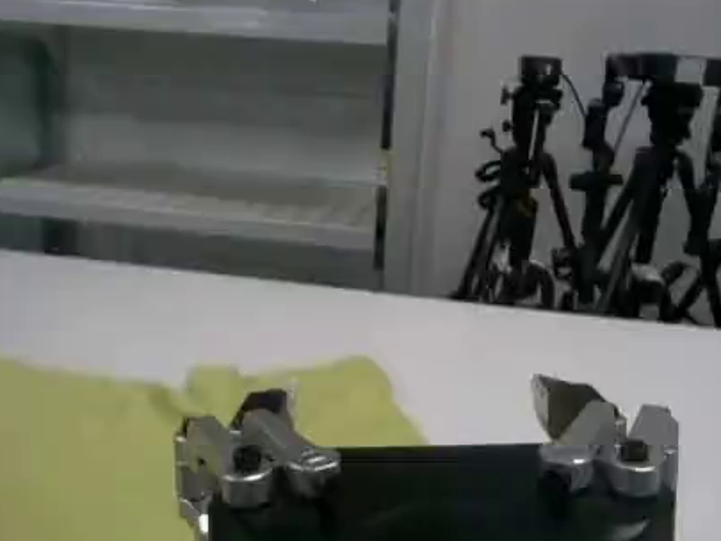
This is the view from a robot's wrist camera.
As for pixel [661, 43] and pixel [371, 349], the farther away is pixel [661, 43].
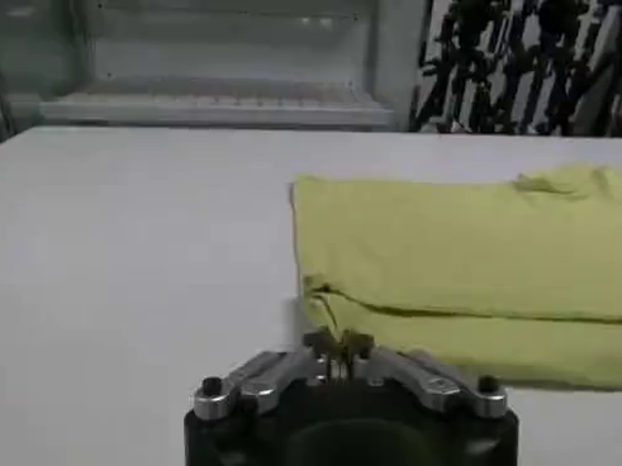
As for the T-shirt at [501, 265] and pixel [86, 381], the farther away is the T-shirt at [501, 265].
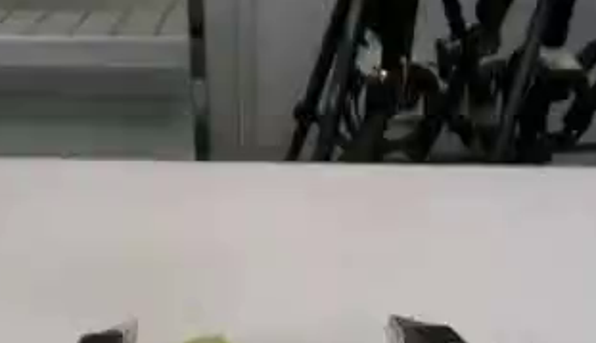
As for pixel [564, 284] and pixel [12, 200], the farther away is pixel [12, 200].
